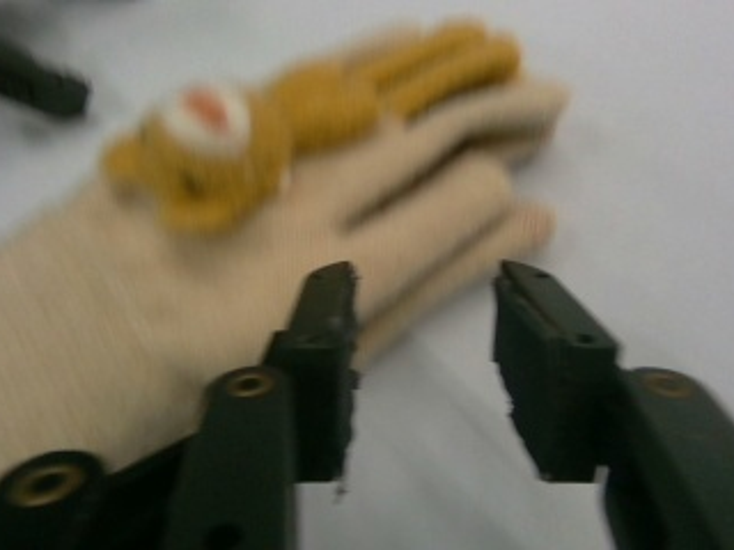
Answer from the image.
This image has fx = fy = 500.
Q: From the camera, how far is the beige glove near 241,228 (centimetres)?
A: 13.2 cm.
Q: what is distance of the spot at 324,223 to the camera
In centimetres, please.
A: 13.1 cm.
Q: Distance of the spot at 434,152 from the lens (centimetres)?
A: 15.4 cm.
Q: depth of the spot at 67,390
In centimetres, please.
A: 10.9 cm.
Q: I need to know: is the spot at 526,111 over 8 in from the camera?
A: No.
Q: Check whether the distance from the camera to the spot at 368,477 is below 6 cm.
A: No.
